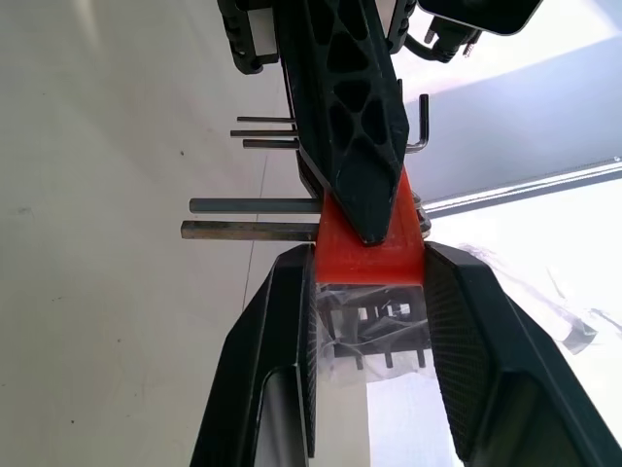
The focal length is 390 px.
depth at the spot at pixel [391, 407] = 67.4 centimetres
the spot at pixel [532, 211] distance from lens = 73.6 centimetres
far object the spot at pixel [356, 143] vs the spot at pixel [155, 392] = the spot at pixel [155, 392]
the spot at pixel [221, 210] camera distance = 11.4 centimetres
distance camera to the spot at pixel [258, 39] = 12.3 centimetres
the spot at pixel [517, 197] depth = 75.6 centimetres
